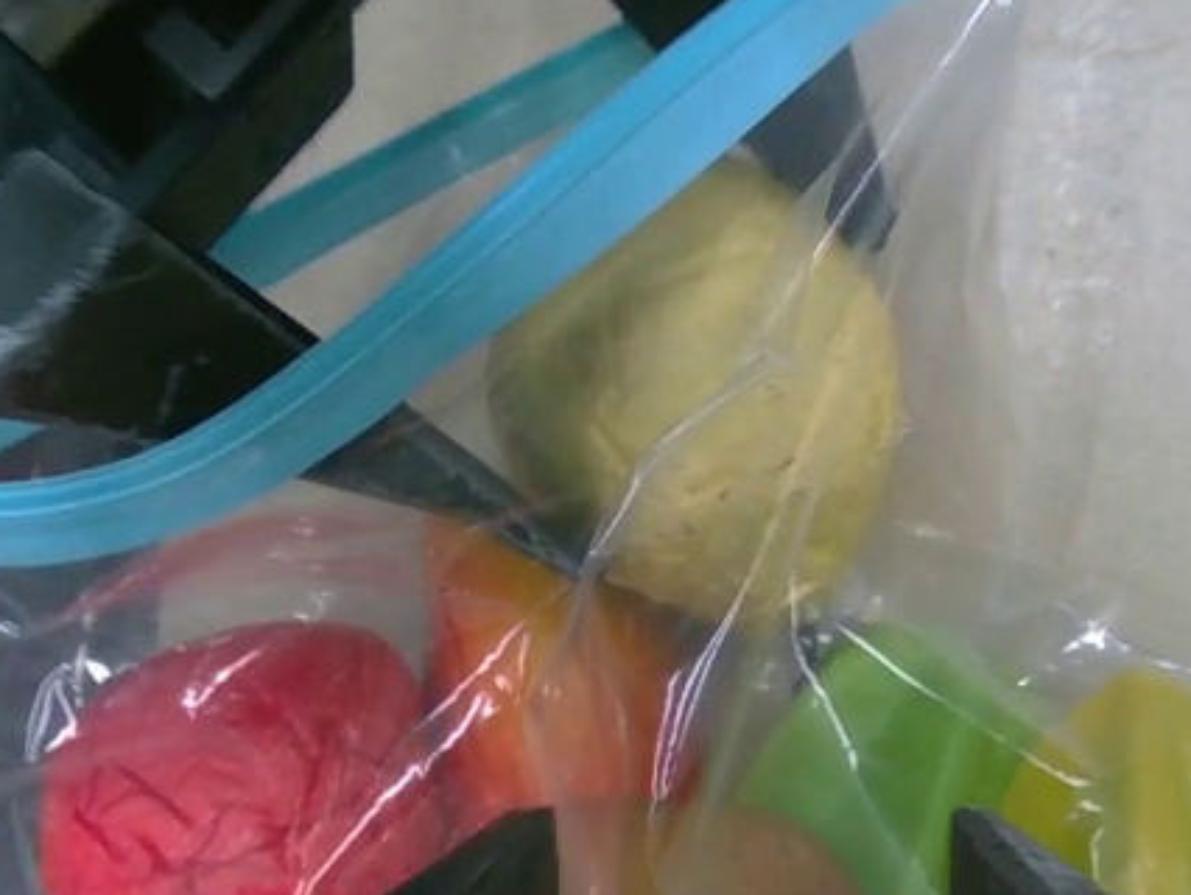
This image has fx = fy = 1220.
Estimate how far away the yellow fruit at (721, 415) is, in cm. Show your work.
Physical span ≈ 5.9 cm
Edge pixels: (590, 518), (876, 294)
Span in pixels = sqrt((876 - 590)^2 + (518 - 294)^2) = 363 px
Distance from the camera = focal length * physical span / span in pixels = 1220 * 5.9 / 363 = 19.8 cm
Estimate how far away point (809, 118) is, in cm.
18.9
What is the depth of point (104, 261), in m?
0.108
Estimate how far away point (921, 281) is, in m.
0.257
